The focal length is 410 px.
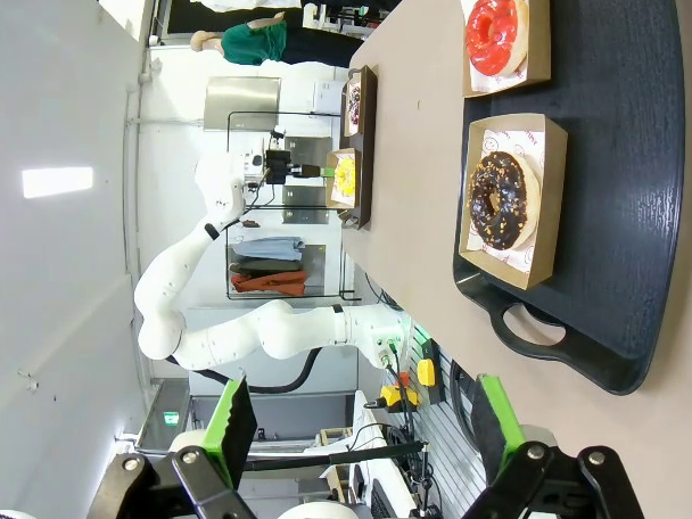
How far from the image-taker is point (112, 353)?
353.8cm

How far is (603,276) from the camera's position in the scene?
0.270 metres

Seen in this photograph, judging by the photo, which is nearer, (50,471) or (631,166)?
(631,166)

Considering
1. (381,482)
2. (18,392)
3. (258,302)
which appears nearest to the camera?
(381,482)

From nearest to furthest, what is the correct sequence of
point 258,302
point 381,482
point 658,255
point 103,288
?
point 658,255 < point 381,482 < point 103,288 < point 258,302

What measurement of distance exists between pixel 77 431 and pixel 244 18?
455.8 cm

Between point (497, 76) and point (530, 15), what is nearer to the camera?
point (530, 15)

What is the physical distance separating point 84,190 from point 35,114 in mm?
1025

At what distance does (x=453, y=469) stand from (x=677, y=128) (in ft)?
2.646

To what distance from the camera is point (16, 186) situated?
1989 millimetres

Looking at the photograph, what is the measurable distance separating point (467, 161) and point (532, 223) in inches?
5.55

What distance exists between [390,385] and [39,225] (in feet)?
8.629

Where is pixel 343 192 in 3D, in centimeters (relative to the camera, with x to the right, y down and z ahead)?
(-0.7, -16.7, 102.8)

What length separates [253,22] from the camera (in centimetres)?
277.7

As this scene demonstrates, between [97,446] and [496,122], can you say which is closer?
[496,122]

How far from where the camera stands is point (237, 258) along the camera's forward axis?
467.7 cm

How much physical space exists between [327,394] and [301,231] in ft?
6.355

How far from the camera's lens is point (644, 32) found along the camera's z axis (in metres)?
0.203

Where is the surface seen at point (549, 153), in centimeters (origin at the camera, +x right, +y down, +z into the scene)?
(16.4, -8.7, 30.0)

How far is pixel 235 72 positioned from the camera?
4.463 metres

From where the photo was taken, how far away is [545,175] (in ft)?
0.996

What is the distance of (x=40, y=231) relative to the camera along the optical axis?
2326 millimetres

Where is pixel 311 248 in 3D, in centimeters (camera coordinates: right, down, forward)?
(-40.5, -12.7, 480.9)
